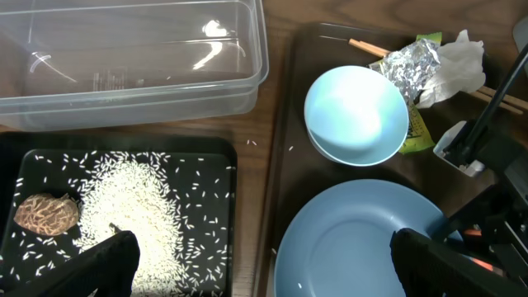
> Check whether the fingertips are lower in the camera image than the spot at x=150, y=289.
No.
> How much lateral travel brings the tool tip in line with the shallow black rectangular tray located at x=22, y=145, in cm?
28.6 cm to the left.
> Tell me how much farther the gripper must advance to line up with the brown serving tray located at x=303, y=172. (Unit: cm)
21.3 cm.
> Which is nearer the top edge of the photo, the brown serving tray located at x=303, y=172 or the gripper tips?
The brown serving tray located at x=303, y=172.
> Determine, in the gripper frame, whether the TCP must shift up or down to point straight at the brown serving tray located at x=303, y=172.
Down.
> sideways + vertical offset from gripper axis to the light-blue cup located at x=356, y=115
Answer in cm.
11.7 cm to the right; 4.2 cm down.
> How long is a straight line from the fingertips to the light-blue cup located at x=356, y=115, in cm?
28.8 cm.
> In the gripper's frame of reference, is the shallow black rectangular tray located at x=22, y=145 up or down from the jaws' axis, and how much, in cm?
6.1 cm down.
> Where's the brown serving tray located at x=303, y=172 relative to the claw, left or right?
Right.
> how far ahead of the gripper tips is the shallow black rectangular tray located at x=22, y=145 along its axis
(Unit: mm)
210 mm.
